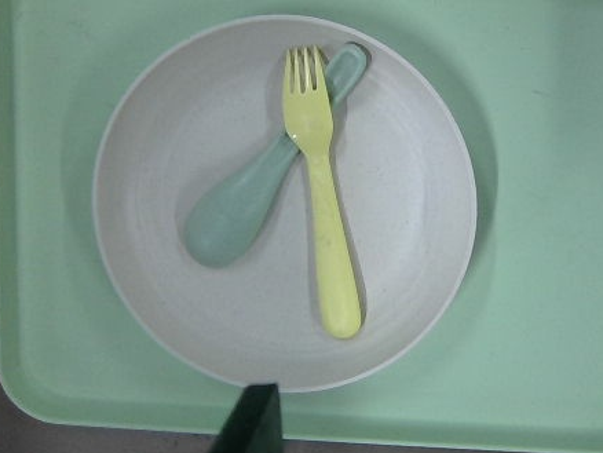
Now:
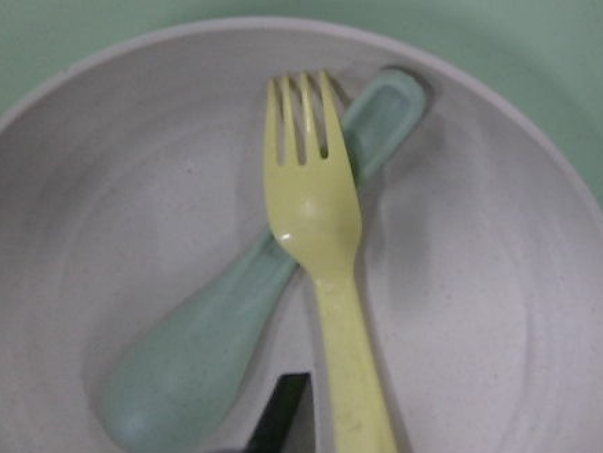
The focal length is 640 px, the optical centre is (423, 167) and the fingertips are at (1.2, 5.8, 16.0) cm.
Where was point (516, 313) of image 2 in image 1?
[418, 184]
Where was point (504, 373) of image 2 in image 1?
[412, 220]
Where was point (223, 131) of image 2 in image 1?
[261, 77]
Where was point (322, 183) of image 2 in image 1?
[313, 103]
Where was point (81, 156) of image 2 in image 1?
[186, 89]
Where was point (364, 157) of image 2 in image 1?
[335, 91]
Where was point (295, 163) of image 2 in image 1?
[299, 92]
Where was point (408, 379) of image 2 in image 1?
[357, 221]
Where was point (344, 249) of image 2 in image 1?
[323, 140]
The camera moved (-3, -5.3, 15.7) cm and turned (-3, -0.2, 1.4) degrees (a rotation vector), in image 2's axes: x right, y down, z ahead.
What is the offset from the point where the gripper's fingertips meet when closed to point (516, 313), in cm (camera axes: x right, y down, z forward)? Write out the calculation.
In image 1: (418, 184)
Lens distortion: small
Without the rotation = (418, 184) rotated by (3, 0.2, -1.4) degrees = (420, 151)
Disparity in y = 151 − 313 = -162 px
Pixels from centre = 151 − 167 = -16 px
Depth = (focal length × move down − pixels from centre × move ahead) / disparity = (640 × (-5.3) − (-16) × 15.7) / (-162) = (-3392 − (-251.2)) / (-162) = -3140.8 / (-162) = 19.4 cm
Right of the camera = (x − centre x) × depth / focal length = (516 − 423) × 19.4 / 640 = 2.8 cm
Down from the camera = (y − centre y) × depth / focal length = (313 − 167) × 19.4 / 640 = 4.4 cm
From the fingertips = (right, down, depth) − fingertips = (2.8, 4.4, 19.4) − (1.2, 5.8, 16.0) = (1.6, -1.4, 3.4) cm
If I closed now, would that point be between the fingertips? no
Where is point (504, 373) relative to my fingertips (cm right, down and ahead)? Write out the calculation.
In image 1: (412, 220)
Lens distortion: small
Without the rotation = (412, 220) rotated by (3, 0.2, -1.4) degrees = (415, 187)
Disparity in y = 187 − 373 = -186 px
Pixels from centre = 187 − 167 = 20 px
Depth = (focal length × move down − pixels from centre × move ahead) / disparity = (640 × (-5.3) − 20 × 15.7) / (-186) = (-3392 − 314) / (-186) = -3706 / (-186) = 19.9 cm
Right of the camera = (x − centre x) × depth / focal length = (504 − 423) × 19.9 / 640 = 2.5 cm
Down from the camera = (y − centre y) × depth / focal length = (373 − 167) × 19.9 / 640 = 6.4 cm
From the fingertips = (right, down, depth) − fingertips = (2.5, 6.4, 19.9) − (1.2, 5.8, 16.0) = (1.3, 0.6, 3.9) cm
If I closed now, would that point be between the fingertips? no
